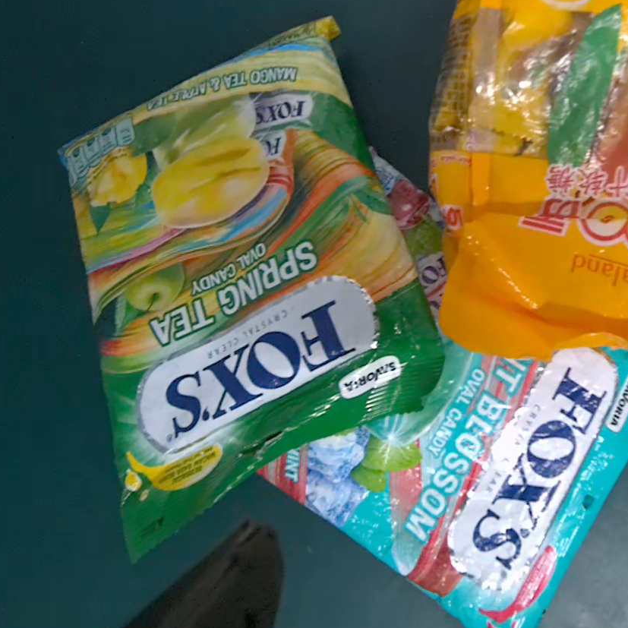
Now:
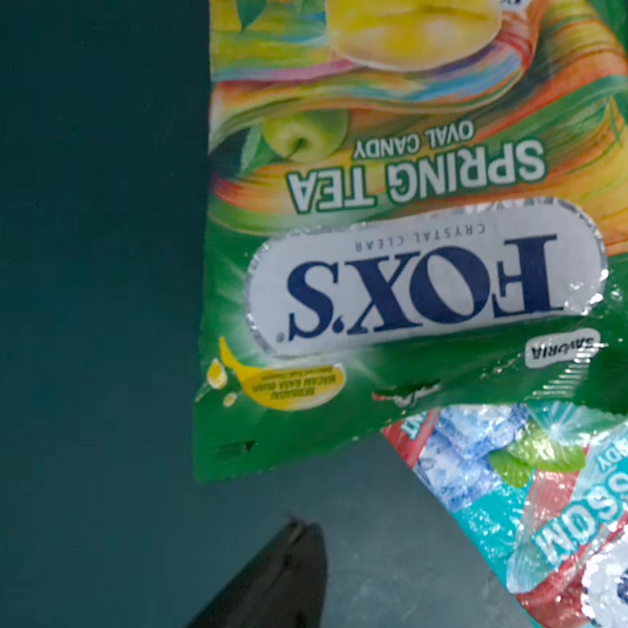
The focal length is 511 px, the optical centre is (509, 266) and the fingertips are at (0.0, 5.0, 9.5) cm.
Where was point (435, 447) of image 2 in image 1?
[313, 482]
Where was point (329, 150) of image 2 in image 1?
[175, 295]
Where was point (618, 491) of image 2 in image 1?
[453, 468]
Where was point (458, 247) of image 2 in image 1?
[272, 331]
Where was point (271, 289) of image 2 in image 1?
[156, 406]
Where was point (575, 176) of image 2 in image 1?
[338, 256]
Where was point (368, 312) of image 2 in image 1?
[223, 398]
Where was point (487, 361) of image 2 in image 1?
[314, 404]
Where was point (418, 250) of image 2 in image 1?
[248, 343]
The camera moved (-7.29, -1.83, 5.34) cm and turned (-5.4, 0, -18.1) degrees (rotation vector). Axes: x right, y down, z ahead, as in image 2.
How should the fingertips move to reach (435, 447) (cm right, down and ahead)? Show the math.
Same point in image 1: (313, 482)
Lens distortion: small
Without the rotation = (313, 482) rotated by (5.4, 0, 18.1) degrees = (270, 360)
Shift in x = 270 − 435 = -165 px
Pixels from centre = 270 − 509 = -239 px
Depth = (focal length × move right − pixels from centre × move ahead) ÷ shift = (511 × (-7.29) − (-239) × 5.34) ÷ (-165) = (-3725.19 − (-1276.26)) ÷ (-165) = -2448.93 ÷ (-165) = 14.8 cm
Right of the camera ≈ -2.1 cm
Down from the camera ≈ 4.9 cm
From the fingertips = (right, down, depth) − fingertips = (-2.1, 4.9, 14.8) − (0.0, 5.0, 9.5) = (-2.1, -0.1, 5.3) cm
Is that point where the fingertips would close? no
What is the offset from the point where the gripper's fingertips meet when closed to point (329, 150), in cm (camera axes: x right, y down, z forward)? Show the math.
Same point in image 1: (175, 295)
Lens distortion: small
Without the rotation = (175, 295) rotated by (5.4, 0, 18.1) degrees = (187, 141)
Shift in x = 187 − 329 = -142 px
Pixels from centre = 187 − 509 = -322 px
Depth = (focal length × move right − pixels from centre × move ahead) ÷ shift = (511 × (-7.29) − (-322) × 5.34) ÷ (-142) = (-3725.19 − (-1719.48)) ÷ (-142) = -2005.71 ÷ (-142) = 14.1 cm
Right of the camera ≈ -5.0 cm
Down from the camera ≈ -3.0 cm
From the fingertips = (right, down, depth) − fingertips = (-5.0, -3.0, 14.1) − (0.0, 5.0, 9.5) = (-5.0, -8.0, 4.6) cm
Is that point where the fingertips would close? no
